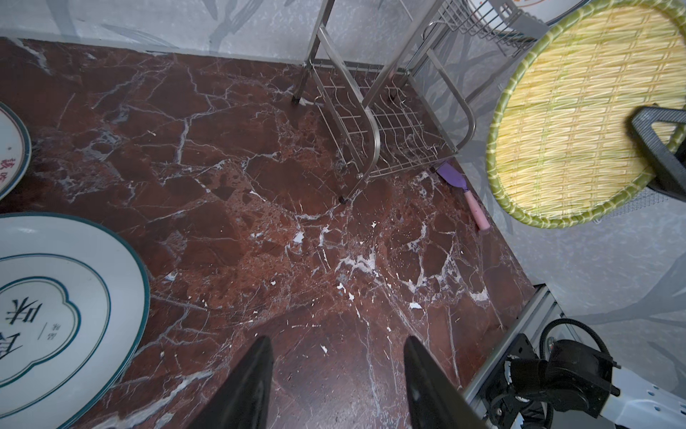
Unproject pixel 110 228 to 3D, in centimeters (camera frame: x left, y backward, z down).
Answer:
(27.8, -28.9, 1.7)

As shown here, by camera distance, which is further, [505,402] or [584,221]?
[505,402]

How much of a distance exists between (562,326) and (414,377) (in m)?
0.79

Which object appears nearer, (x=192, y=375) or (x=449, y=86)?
(x=192, y=375)

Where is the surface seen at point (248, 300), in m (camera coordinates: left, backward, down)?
(0.126, -0.323, 0.109)

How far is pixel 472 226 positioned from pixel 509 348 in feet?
0.86

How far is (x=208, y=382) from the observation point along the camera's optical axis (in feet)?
0.90

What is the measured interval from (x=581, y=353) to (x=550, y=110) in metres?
0.39

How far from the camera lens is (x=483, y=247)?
0.61 m

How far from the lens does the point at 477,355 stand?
462mm

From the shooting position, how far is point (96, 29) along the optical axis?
38.3cm

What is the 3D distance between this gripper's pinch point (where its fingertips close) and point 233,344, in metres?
0.26

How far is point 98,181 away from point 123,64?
0.20m

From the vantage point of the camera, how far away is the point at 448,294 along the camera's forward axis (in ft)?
1.61

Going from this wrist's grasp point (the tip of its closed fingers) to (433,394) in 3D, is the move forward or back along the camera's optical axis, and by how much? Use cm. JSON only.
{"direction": "back", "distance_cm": 2.8}

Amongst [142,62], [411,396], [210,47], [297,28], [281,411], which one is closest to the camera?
[411,396]

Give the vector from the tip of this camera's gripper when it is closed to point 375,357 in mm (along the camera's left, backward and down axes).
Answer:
(-53, -277, 156)

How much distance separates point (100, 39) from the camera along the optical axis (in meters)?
0.39

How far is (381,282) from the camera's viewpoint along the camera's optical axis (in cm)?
43.0

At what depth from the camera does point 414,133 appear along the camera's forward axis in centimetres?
67.3

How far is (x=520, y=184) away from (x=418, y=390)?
22.8cm

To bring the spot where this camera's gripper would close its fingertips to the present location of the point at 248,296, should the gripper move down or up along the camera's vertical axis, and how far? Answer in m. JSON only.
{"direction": "down", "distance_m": 0.054}

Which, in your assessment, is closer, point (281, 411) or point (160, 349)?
point (160, 349)

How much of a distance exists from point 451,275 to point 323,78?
0.52 meters

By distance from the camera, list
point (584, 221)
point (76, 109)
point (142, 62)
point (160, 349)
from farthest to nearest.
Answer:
point (142, 62) → point (76, 109) → point (160, 349) → point (584, 221)

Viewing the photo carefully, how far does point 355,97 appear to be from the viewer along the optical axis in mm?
359

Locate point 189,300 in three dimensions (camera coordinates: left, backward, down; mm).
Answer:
(187, -295, 100)
